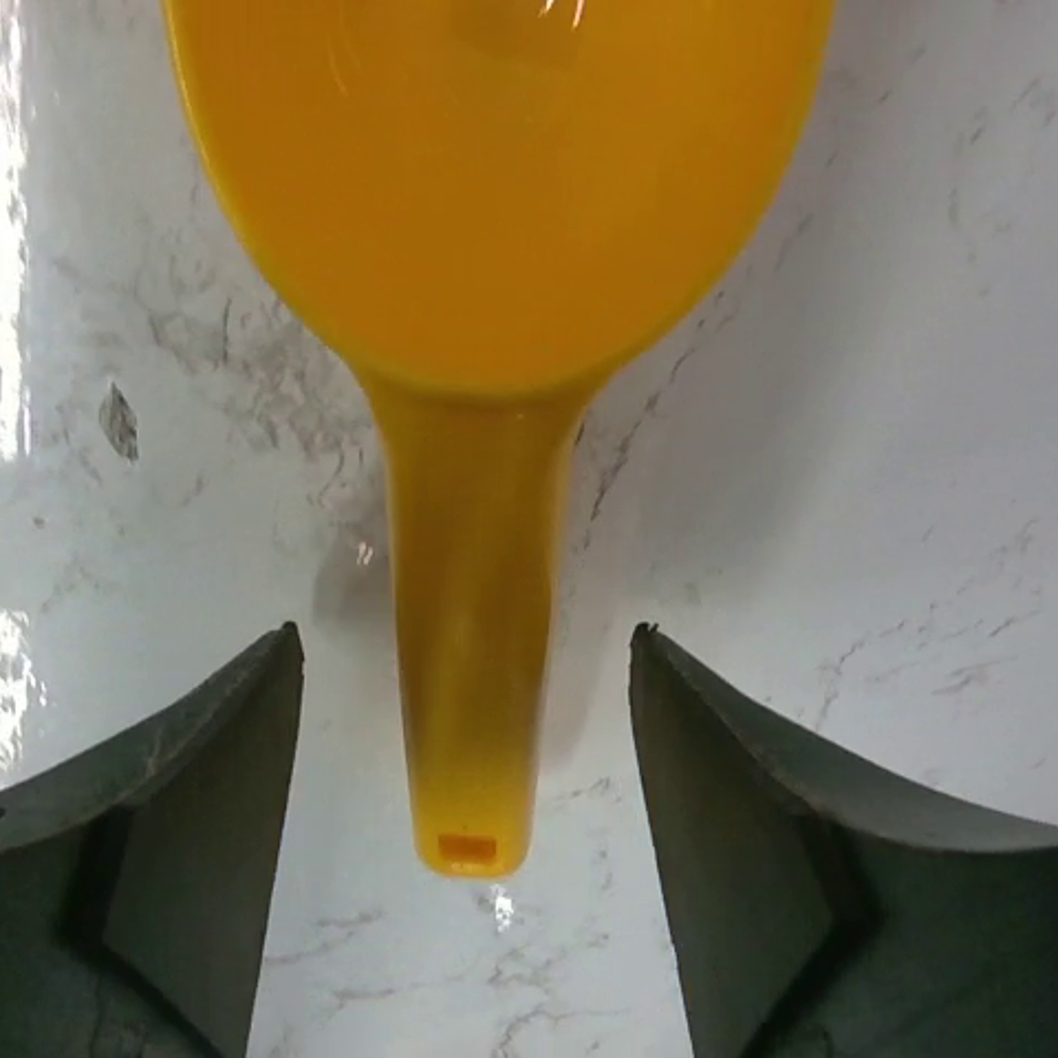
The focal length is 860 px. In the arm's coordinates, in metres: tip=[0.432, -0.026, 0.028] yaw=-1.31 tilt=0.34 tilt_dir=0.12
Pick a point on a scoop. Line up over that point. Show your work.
Scoop: pixel (488, 192)
Spot straight below the gripper: (466, 651)
Offset right in the image ≈ 0.002 m
Offset up in the image ≈ 0.079 m
Image right, in the arm's axes = (cos(yaw), sin(yaw)) = (cos(-1.31), sin(-1.31)) = (0.258, -0.966)
Image up, in the arm's axes = (-sin(yaw), cos(yaw)) = (0.966, 0.258)
Move = offset right × image right + offset up × image up = 0.002 × (0.258, -0.966) + 0.079 × (0.966, 0.258) = (0.077, 0.018) m
Goal = tip + move = (0.432, -0.026) + (0.077, 0.018) = (0.509, -0.008) m
Length of the move = √(0.077² + 0.018²) = 0.079 m
Lined up before moving (within 0.02 m)? 0.079 ≥ 0.02, so no
